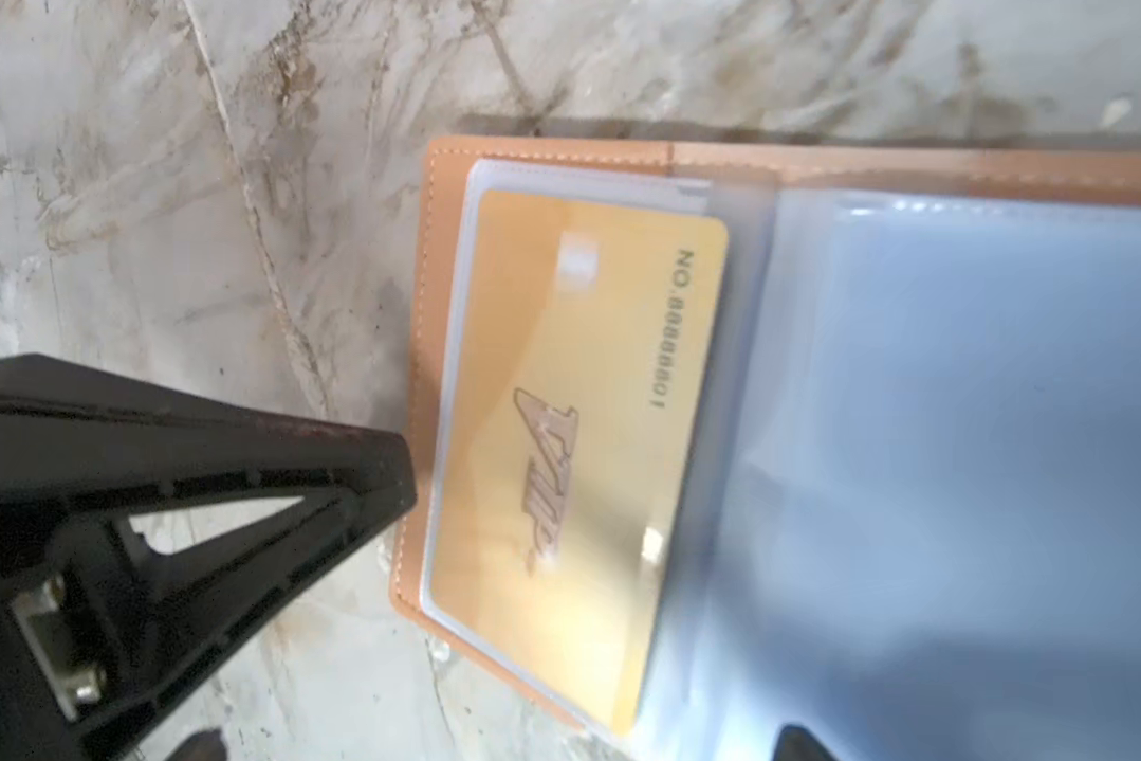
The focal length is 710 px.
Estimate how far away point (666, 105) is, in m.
0.129
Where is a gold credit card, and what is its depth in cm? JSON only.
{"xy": [592, 282], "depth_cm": 13.0}
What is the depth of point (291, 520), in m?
0.143
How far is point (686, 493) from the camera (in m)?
0.123
